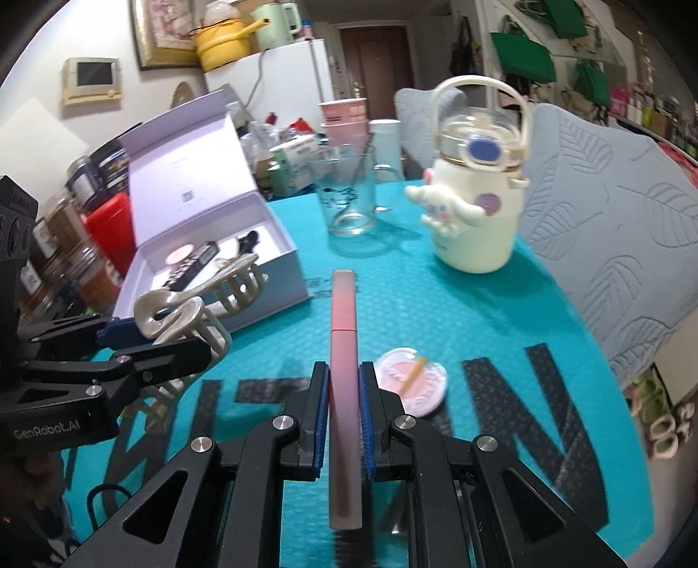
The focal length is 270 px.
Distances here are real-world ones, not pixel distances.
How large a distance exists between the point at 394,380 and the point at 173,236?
0.39 m

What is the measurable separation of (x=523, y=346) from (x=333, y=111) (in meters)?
0.45

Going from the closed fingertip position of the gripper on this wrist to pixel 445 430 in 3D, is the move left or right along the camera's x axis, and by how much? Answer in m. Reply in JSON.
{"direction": "right", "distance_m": 0.068}

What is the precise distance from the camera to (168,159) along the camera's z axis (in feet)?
1.20

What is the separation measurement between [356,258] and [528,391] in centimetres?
23.0

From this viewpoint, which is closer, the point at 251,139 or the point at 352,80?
the point at 251,139

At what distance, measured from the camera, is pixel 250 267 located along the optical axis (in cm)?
16.1

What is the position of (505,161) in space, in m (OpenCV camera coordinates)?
(0.129, -0.109, 0.165)

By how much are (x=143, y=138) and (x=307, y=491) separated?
1.955 feet

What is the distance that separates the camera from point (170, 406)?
11.2 cm

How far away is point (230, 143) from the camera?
390mm

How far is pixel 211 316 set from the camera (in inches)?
5.27

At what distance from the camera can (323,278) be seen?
11.54 inches

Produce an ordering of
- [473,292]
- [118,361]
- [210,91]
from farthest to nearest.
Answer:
[210,91], [473,292], [118,361]

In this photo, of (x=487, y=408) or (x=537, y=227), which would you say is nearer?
(x=487, y=408)

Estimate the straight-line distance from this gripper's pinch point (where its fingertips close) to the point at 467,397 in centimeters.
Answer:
10.5

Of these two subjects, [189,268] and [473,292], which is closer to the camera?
[473,292]

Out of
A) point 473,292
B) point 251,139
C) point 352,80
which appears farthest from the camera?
point 352,80

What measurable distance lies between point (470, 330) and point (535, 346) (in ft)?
0.21

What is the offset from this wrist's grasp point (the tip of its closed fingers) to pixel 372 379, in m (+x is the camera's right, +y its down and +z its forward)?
(0.011, -0.003, -0.024)

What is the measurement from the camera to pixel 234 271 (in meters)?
0.15

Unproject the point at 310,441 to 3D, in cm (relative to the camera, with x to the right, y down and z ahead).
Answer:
(-1.0, 4.3, 7.2)

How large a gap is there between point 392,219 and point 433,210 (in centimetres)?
15.0

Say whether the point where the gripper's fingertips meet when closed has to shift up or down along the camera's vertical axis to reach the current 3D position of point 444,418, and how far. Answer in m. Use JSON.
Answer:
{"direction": "down", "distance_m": 0.047}

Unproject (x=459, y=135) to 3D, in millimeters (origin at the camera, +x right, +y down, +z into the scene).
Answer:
(96, -135, 179)

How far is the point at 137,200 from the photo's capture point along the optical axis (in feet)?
1.13

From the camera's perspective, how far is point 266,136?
49.5 centimetres
